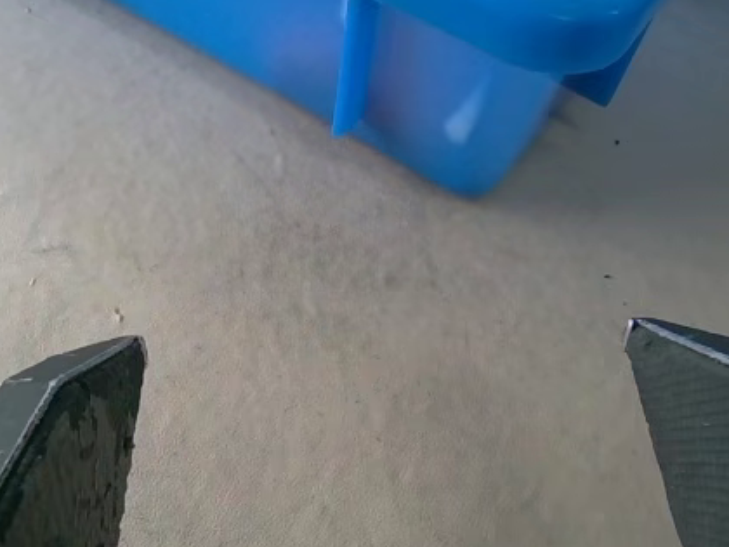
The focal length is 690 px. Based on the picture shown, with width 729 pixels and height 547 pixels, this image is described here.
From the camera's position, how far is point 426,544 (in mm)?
117

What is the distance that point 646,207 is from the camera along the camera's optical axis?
0.569ft

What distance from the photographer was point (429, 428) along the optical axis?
132 millimetres

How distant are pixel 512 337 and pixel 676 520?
0.199 feet

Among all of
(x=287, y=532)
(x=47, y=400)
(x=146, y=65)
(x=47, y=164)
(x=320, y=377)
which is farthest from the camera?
(x=146, y=65)

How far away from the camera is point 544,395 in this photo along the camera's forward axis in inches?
5.43

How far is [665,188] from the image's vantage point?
7.02 inches

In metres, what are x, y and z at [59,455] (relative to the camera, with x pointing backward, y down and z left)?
(-0.066, 0.018, 0.031)

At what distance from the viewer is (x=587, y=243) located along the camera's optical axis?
164 mm

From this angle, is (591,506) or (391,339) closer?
(591,506)

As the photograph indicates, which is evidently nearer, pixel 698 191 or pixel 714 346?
pixel 714 346

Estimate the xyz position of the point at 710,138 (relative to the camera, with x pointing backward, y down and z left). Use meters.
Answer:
(-0.193, -0.036, -0.094)

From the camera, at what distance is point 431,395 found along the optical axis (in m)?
0.136

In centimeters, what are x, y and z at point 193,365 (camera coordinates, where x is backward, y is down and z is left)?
(-13.9, 1.9, 3.5)

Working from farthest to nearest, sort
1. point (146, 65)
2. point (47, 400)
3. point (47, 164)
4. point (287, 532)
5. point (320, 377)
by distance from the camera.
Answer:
point (146, 65) → point (47, 164) → point (320, 377) → point (287, 532) → point (47, 400)

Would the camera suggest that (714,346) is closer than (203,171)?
Yes

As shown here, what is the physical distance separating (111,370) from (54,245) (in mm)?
84

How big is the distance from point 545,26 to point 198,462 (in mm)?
97

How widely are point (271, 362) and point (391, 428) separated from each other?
28 millimetres

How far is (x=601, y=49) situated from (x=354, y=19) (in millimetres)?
51

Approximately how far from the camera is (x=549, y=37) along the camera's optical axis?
11.6 cm

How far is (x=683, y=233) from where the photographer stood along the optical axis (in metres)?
0.169
